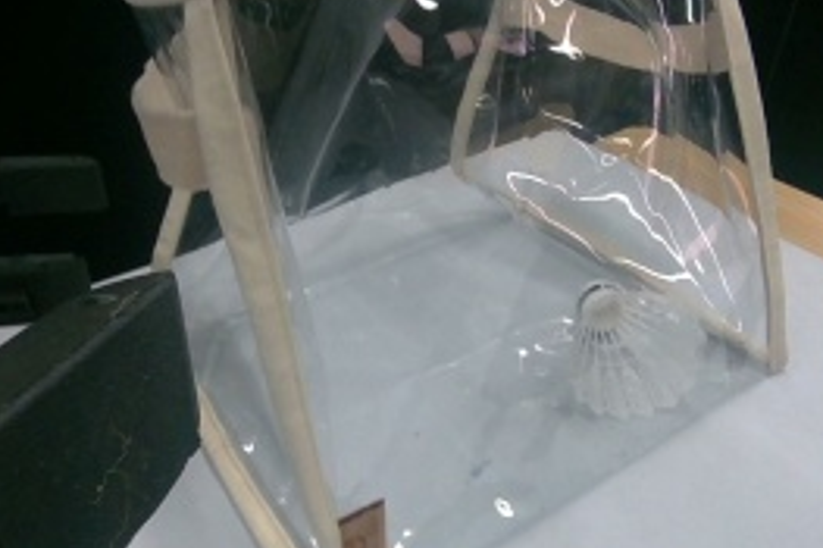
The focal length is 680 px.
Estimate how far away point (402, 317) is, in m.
0.379
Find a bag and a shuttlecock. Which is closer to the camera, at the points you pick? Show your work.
Bag: pixel (452, 108), depth ≈ 39.5 cm
Shuttlecock: pixel (636, 346), depth ≈ 35.4 cm
Depths: 35.4 < 39.5
Closer to the camera: shuttlecock
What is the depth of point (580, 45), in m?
0.383
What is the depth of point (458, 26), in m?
0.372
